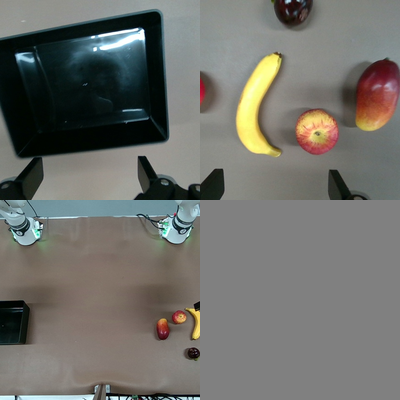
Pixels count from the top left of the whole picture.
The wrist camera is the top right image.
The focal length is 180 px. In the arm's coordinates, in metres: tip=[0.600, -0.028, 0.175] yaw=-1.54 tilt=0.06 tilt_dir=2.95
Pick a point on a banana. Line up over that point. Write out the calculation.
Banana: pixel (254, 108)
Spot straight below the gripper: (283, 130)
Gap right in the image ≈ -0.045 m
Gap up in the image ≈ 0.049 m
Image right, in the arm's axes = (cos(yaw), sin(yaw)) = (cos(-1.54), sin(-1.54)) = (0.031, -1.000)
Image up, in the arm's axes = (-sin(yaw), cos(yaw)) = (1.000, 0.031)
Move = gap right * image right + gap up * image up = -0.045 * (0.031, -1.000) + 0.049 * (1.000, 0.031) = (0.048, 0.047) m
New position = tip + move = (0.600, -0.028) + (0.048, 0.047) = (0.648, 0.019) m
Length of the move = sqrt(0.048^2 + 0.047^2) = 0.067 m
Already lined up (within 0.02 m)? 0.067 >= 0.02, so no
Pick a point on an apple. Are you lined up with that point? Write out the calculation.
Apple: pixel (317, 131)
Spot straight below the gripper: (283, 130)
Gap right in the image ≈ 0.058 m
Gap up in the image ≈ 0.012 m
Image right, in the arm's axes = (cos(yaw), sin(yaw)) = (cos(-1.54), sin(-1.54)) = (0.031, -1.000)
Image up, in the arm's axes = (-sin(yaw), cos(yaw)) = (1.000, 0.031)
Move = gap right * image right + gap up * image up = 0.058 * (0.031, -1.000) + 0.012 * (1.000, 0.031) = (0.014, -0.058) m
New position = tip + move = (0.600, -0.028) + (0.014, -0.058) = (0.614, -0.086) m
Length of the move = sqrt(0.014^2 + (-0.058)^2) = 0.060 m
Lined up (within 0.02 m)? 0.060 >= 0.02, so no
